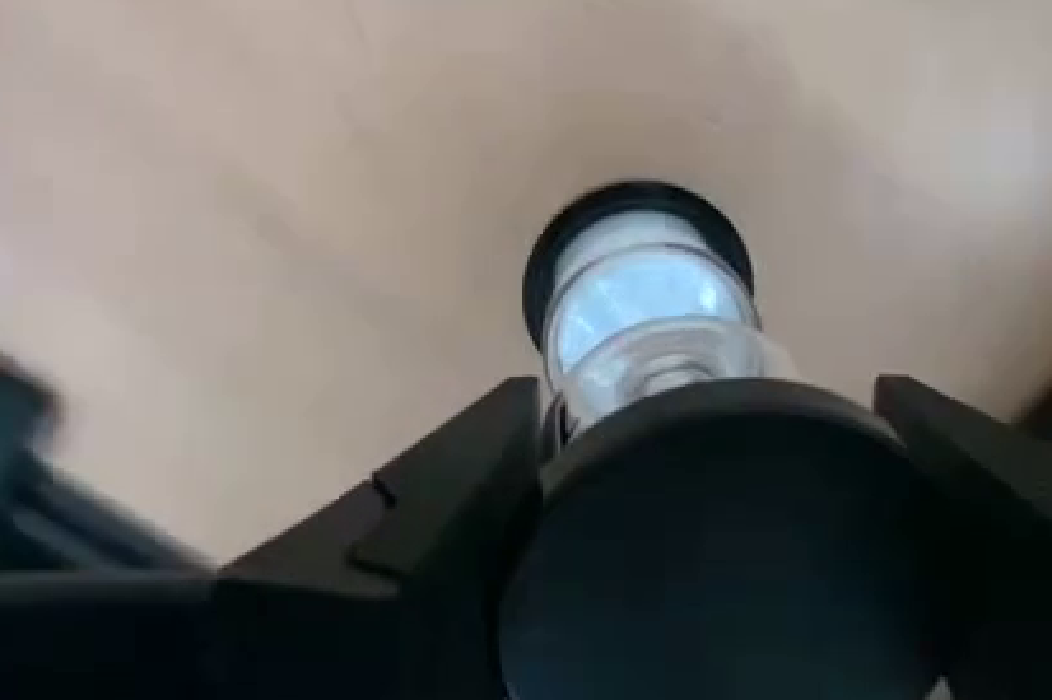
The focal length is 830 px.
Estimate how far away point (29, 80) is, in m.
0.18
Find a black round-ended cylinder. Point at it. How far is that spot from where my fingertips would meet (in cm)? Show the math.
Where the fingertips would meet: pixel (706, 412), depth ~ 10.9 cm
Black round-ended cylinder: pixel (717, 599), depth ~ 8.0 cm
Forward = object depth - fingertip depth = 8.0 - 10.9 = -2.9 cm
Right of the fingertips ~ -0.2 cm
Down from the fingertips ~ 1.3 cm
Straight-line distance = sqrt(forward**2 + right**2 + down**2) = sqrt((-2.9)**2 + (-0.2)**2 + 1.3**2) = 3.2 cm
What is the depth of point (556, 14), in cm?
18.6
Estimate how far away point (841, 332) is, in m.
0.22
